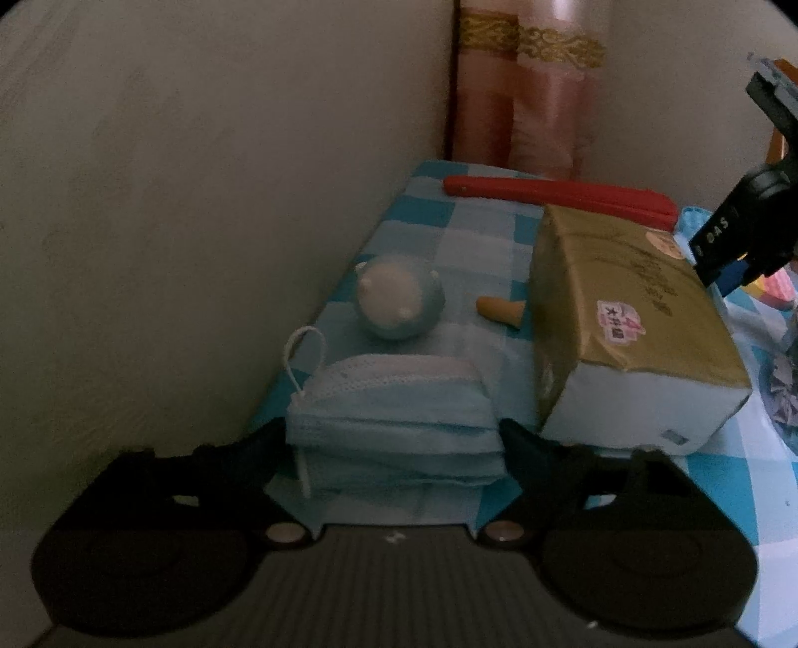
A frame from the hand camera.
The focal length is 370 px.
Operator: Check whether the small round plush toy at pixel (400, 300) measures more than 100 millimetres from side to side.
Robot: Nope
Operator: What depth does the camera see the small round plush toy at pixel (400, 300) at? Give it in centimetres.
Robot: ~17 centimetres
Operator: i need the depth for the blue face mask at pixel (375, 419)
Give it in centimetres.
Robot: ~13 centimetres
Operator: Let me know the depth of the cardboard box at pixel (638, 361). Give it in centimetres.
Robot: ~11 centimetres
